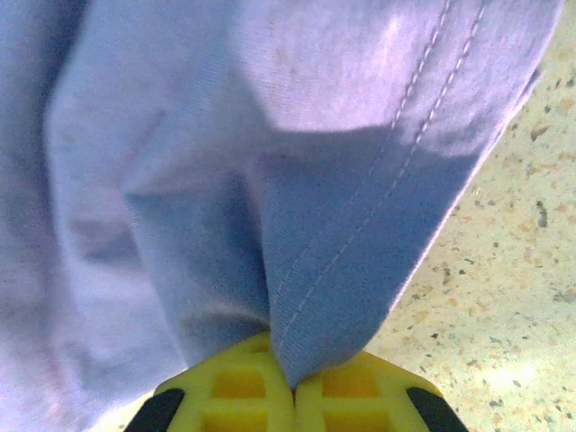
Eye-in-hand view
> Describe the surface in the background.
It is a pale cream surface speckled with brown and grey flecks.
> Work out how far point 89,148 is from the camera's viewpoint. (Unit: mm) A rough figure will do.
Around 115 millimeters.
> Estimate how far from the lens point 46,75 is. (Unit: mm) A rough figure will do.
Around 112 millimeters.
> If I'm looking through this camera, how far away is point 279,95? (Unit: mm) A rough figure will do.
Around 104 millimeters.
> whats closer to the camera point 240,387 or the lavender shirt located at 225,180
Point 240,387.
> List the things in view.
Fabric, yellow gripper fingers, speckled surface
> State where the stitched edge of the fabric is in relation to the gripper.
The stitched edge of the fabric comes down to a point between the gripper's two fingers.
